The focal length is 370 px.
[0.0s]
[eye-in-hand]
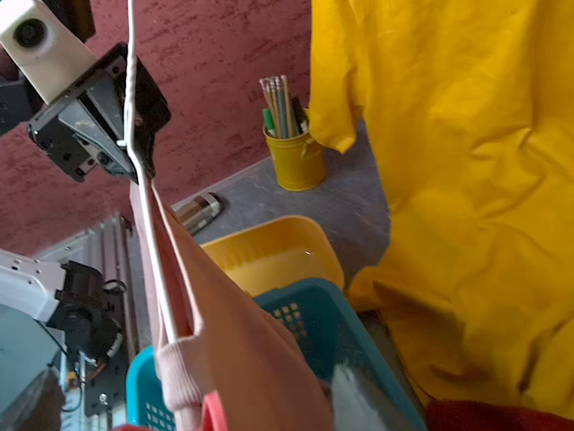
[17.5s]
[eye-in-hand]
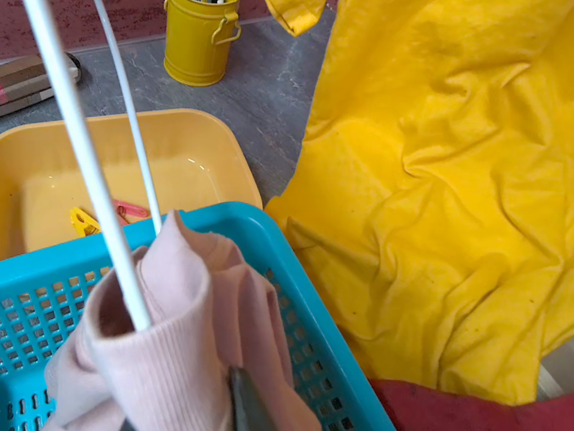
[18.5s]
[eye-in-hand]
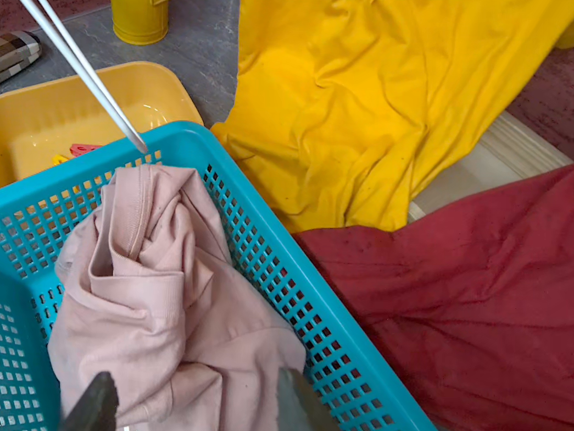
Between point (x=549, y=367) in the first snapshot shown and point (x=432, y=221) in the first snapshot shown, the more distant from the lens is point (x=432, y=221) in the first snapshot shown.
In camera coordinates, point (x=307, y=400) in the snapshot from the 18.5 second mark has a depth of 4 inches.
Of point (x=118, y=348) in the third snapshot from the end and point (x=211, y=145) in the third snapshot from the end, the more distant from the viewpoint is point (x=211, y=145) in the third snapshot from the end.
